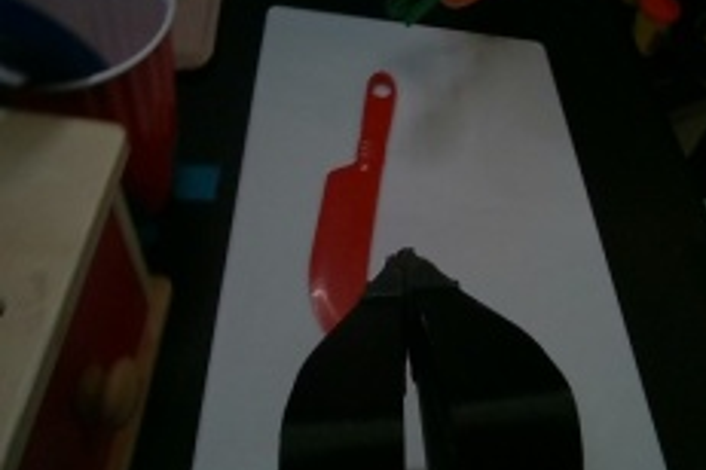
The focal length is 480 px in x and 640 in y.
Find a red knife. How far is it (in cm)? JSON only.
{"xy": [346, 221], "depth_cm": 33.8}
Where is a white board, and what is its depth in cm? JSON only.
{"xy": [481, 178], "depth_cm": 38.8}
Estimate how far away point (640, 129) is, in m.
0.455
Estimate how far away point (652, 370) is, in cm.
32.9
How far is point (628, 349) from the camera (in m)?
0.332
